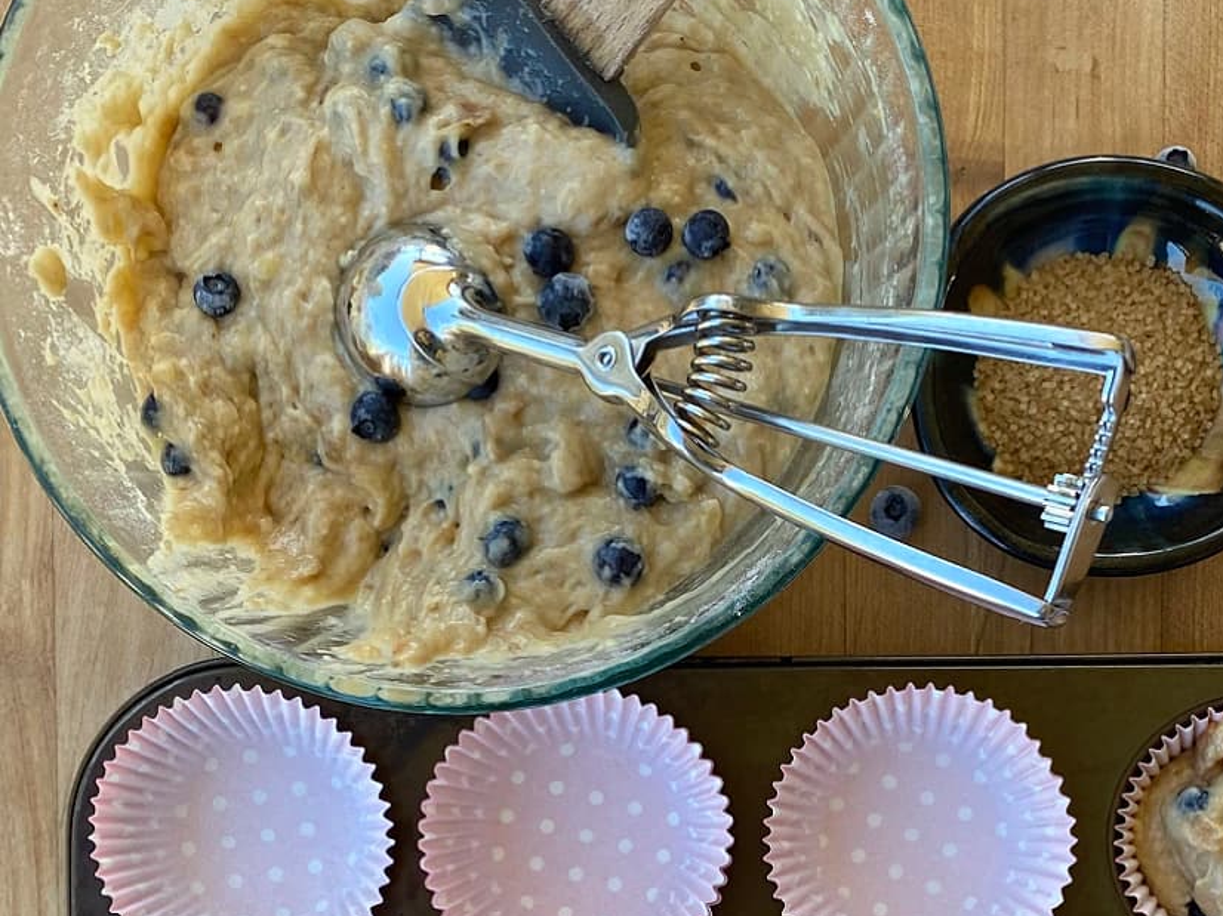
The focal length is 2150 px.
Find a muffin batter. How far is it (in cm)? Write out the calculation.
Pixel: (541, 236)
Opposite edges: (102, 301), (825, 348)
Apparent span = √((825 − 102)² + (348 − 301)²) = 725 px
Physical span ≈ 17.0 cm
Depth = focal length × physical span ÷ apparent span = 2150 × 17.0 ÷ 725 = 50.4 cm
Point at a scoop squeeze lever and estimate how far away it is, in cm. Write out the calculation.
Pixel: (461, 320)
Opposite edges: (342, 296), (1118, 492)
Apparent span = √((1118 − 342)² + (492 − 296)²) = 800 px
Physical span ≈ 16.8 cm
Depth = focal length × physical span ÷ apparent span = 2150 × 16.8 ÷ 800 = 45.1 cm
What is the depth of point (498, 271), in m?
0.497
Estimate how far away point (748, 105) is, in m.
0.522
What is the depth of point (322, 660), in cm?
48.1
